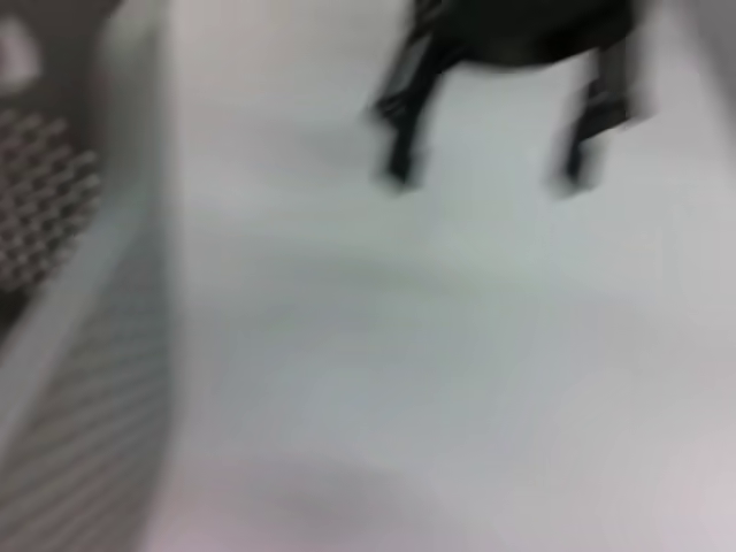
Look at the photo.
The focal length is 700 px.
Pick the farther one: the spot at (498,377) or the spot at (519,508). The more distant is the spot at (498,377).
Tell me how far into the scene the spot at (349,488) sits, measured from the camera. 30.6 centimetres.
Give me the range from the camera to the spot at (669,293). The spot at (669,293) sits about 42.0 centimetres away.
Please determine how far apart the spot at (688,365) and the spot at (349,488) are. I get 20.1 centimetres.
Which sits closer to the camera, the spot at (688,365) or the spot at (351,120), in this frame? The spot at (688,365), I think.
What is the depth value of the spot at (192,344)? I'd say 35.2 centimetres.
